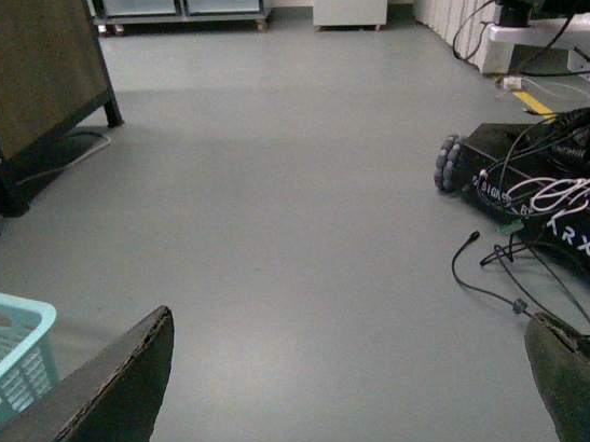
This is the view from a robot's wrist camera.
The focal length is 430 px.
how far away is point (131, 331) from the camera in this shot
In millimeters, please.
~89 millimeters
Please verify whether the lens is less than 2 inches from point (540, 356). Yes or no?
no
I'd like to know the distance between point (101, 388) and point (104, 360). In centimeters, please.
~0.7 centimeters
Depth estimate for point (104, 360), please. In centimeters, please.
~7.9 centimeters
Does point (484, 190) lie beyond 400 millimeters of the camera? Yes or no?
yes
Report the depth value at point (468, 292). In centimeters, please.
~83.3 centimeters
